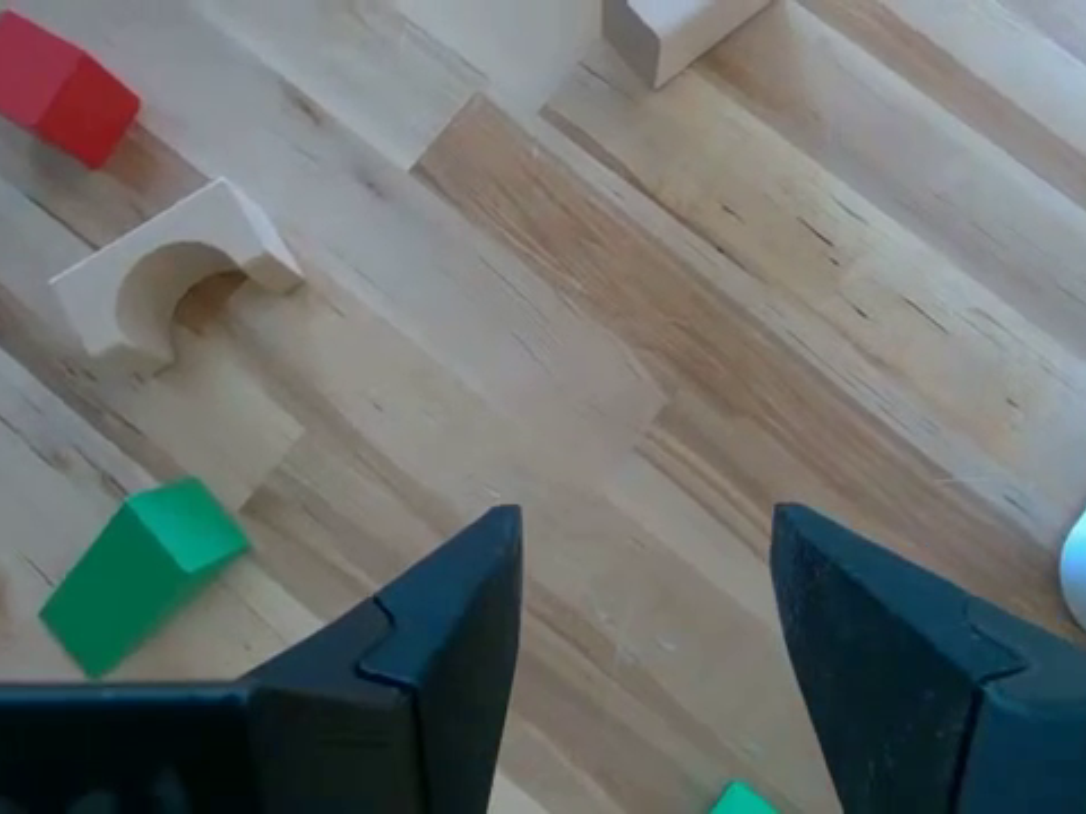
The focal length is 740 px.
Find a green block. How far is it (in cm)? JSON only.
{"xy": [173, 539], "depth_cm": 21.9}
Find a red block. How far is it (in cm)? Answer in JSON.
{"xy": [32, 75], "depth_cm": 22.6}
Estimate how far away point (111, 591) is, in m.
0.22
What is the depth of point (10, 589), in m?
0.24
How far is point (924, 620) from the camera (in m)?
0.07
